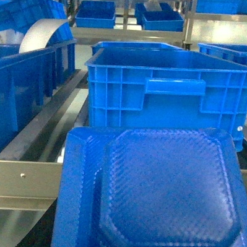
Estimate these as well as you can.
closer one? the spot at pixel (34, 25) / the spot at pixel (25, 62)

The spot at pixel (25, 62), I think.

I want to know how far the spot at pixel (221, 242) is from the camera. I need it in cm.

I'd say 6.7 cm.

Which has the lower depth value, the curved white sheet at (42, 35) or the spot at pixel (159, 89)?

That's the spot at pixel (159, 89).

Please compute the straight-line distance between the curved white sheet at (42, 35) and the spot at pixel (221, 242). I need it in cm.

About 78.1 cm apart.

